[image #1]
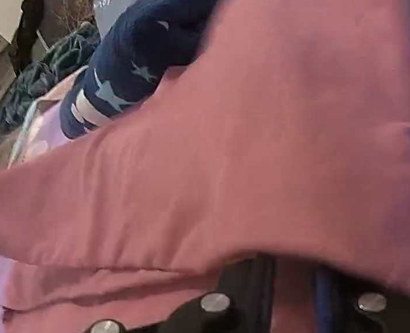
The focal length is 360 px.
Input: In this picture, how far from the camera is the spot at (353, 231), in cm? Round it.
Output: 9
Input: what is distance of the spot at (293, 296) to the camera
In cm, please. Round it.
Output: 10
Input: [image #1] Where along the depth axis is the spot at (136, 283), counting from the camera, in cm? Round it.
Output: 17
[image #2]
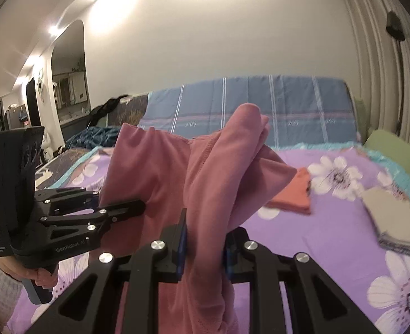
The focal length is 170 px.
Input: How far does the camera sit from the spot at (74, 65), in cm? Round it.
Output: 243
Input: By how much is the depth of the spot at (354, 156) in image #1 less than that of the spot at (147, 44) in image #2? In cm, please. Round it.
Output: 109
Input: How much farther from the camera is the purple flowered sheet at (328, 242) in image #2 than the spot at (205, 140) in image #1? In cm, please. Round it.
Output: 5
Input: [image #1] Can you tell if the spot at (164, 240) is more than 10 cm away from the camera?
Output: yep
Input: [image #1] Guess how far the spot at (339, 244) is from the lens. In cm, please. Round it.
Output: 9
